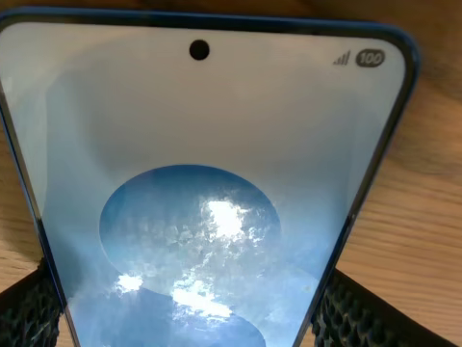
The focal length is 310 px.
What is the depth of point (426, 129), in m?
0.078
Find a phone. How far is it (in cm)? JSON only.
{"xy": [199, 124], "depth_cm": 6.0}
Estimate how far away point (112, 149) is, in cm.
6.3
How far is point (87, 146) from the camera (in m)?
0.062
